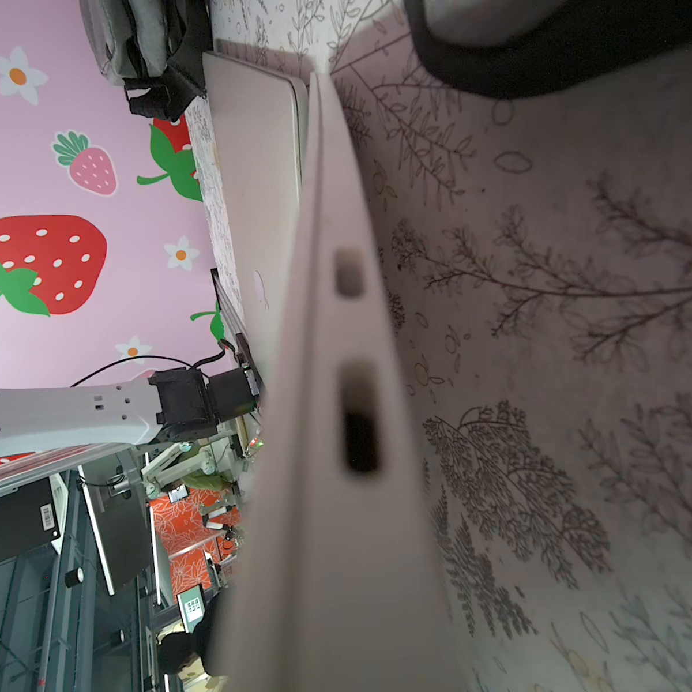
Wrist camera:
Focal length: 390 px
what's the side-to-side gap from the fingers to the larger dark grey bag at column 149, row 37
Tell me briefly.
Approximately 16.7 cm left.

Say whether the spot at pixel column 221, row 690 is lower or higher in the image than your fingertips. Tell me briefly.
In the image, the spot at pixel column 221, row 690 appears lower than the fingertips.

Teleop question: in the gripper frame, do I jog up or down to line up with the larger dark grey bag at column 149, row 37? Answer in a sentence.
Shift up.

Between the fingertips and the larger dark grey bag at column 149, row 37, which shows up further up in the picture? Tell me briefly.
In the picture, the larger dark grey bag at column 149, row 37 appears further up.

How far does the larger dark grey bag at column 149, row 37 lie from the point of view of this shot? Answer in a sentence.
The depth is 33.8 cm.

